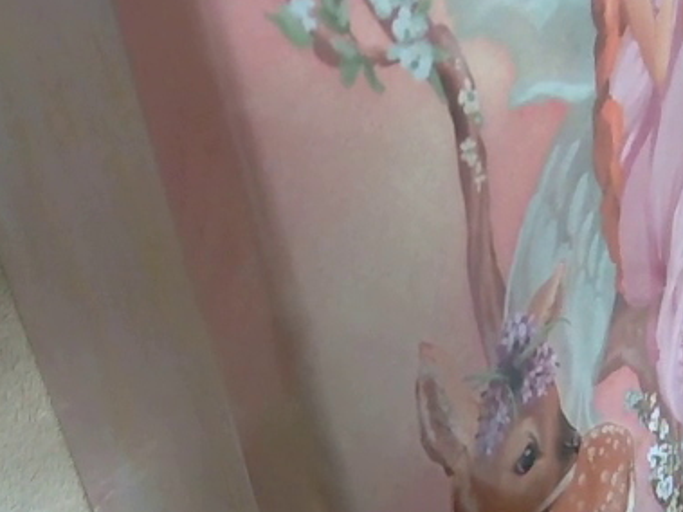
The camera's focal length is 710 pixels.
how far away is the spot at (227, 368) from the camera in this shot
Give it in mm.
75mm
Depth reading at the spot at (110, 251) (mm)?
88mm
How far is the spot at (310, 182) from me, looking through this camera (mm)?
68mm
